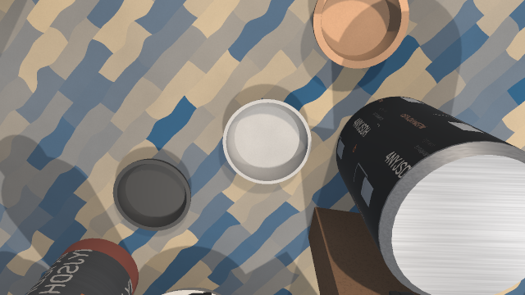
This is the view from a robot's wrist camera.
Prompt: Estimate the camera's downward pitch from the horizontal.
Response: 73 degrees

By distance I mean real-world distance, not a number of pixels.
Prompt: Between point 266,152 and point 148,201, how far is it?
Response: 9.0 cm

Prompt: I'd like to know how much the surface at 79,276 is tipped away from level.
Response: 90 degrees

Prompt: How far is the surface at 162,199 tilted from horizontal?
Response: 0 degrees

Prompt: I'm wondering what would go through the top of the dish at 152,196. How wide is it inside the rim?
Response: 4.7 cm

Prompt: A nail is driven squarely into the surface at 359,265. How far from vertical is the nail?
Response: 90 degrees

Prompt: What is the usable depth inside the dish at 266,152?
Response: 1.1 cm

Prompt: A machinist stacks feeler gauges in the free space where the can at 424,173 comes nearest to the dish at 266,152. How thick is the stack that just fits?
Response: 1.8 cm

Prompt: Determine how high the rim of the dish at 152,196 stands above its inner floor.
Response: 0.8 cm

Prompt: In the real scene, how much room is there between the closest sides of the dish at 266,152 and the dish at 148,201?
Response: 3.2 cm

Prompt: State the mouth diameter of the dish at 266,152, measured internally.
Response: 5.2 cm

